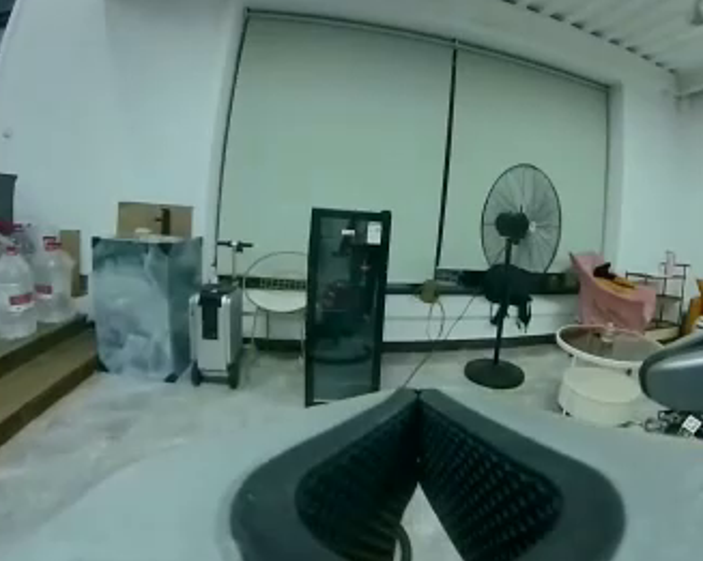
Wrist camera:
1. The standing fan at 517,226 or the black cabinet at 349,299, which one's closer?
the black cabinet
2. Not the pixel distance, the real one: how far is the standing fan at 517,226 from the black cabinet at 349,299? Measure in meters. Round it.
1.17 meters
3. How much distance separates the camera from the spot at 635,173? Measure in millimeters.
2319 millimeters
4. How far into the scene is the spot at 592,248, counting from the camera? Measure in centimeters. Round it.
268 centimeters
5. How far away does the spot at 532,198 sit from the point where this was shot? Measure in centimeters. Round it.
181 centimeters
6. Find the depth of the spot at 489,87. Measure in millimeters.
2337 millimeters
